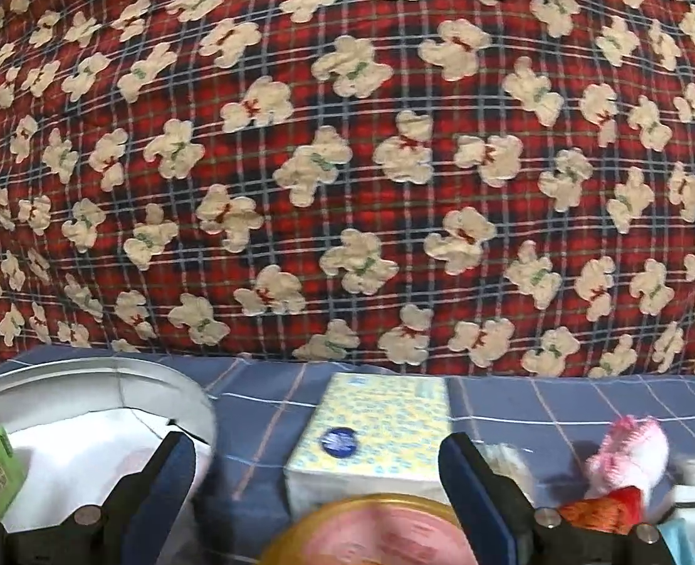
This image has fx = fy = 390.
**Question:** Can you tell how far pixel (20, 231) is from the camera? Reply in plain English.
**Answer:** The distance from the camera to pixel (20, 231) is 41.7 centimeters.

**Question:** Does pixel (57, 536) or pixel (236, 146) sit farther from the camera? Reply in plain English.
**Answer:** Of the pair pixel (57, 536) and pixel (236, 146), the one farther out is pixel (236, 146).

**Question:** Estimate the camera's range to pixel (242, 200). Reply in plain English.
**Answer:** From where the picture was taken, pixel (242, 200) is about 39.2 centimeters away.

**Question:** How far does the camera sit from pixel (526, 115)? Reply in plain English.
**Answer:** Pixel (526, 115) is at a depth of 36.0 centimeters.

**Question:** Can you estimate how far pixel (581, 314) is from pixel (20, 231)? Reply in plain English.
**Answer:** The distance separating pixel (20, 231) and pixel (581, 314) is roughly 77.6 centimeters.

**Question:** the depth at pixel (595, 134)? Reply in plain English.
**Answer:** From the look of it, pixel (595, 134) is 35.8 centimeters from the camera.

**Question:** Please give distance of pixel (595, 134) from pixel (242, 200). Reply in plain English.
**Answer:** A straight line from pixel (595, 134) to pixel (242, 200) would be 41.1 centimeters long.

